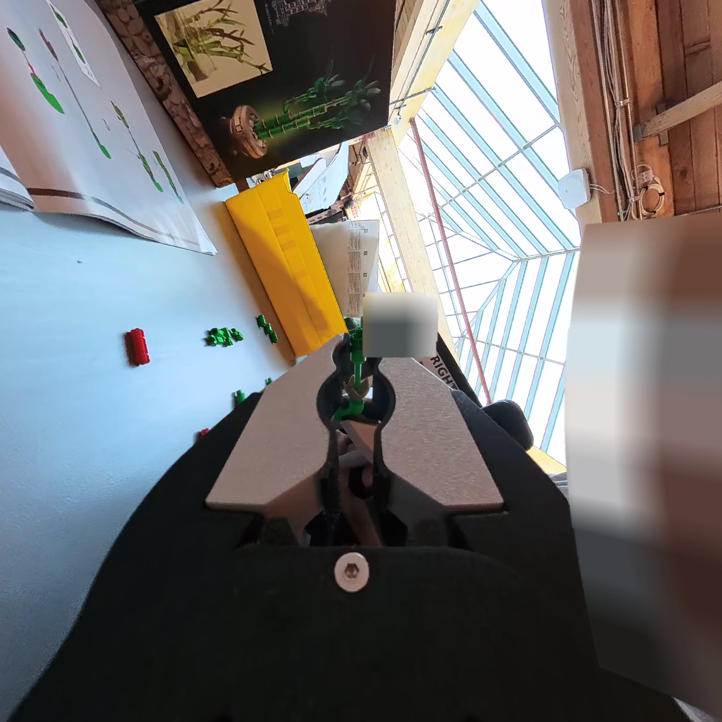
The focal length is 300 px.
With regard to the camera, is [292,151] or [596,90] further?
[596,90]

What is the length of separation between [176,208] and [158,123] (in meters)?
0.11

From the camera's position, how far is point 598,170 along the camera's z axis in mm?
2126

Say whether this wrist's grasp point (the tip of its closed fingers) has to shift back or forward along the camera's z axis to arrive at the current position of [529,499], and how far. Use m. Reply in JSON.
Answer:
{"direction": "back", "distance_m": 0.088}

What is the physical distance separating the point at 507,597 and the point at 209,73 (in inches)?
17.53

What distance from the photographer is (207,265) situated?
0.841ft

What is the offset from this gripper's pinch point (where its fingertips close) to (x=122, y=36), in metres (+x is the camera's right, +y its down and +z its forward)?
(-0.201, -0.260, 0.104)

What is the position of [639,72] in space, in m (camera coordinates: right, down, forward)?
(1.862, -1.932, 2.028)

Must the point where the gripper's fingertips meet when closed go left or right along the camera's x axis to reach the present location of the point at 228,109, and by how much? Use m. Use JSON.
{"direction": "left", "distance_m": 0.146}

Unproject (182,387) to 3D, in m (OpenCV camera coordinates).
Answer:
(-0.087, 0.013, 0.148)

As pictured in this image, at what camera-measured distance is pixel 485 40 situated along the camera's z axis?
4.28 m

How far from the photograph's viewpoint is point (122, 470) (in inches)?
3.77

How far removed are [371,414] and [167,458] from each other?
4.02 inches

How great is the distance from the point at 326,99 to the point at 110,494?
1.508ft

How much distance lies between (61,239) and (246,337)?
184 millimetres

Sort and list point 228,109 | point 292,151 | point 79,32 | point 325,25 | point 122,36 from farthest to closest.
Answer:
point 292,151 > point 228,109 > point 325,25 > point 122,36 > point 79,32

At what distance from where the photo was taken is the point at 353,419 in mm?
165

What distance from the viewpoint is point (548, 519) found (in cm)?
6.1

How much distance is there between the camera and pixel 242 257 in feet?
1.36

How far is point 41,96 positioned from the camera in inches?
4.41

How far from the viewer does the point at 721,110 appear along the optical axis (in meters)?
1.85

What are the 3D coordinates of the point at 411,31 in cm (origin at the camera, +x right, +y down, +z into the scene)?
(65.3, -429.1, 393.9)

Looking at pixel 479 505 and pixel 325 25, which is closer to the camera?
pixel 479 505

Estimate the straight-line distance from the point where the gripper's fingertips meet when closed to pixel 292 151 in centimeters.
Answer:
39.2

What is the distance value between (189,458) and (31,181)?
112 millimetres

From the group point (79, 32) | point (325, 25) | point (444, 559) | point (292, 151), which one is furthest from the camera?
point (292, 151)

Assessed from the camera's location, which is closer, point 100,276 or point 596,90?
point 100,276
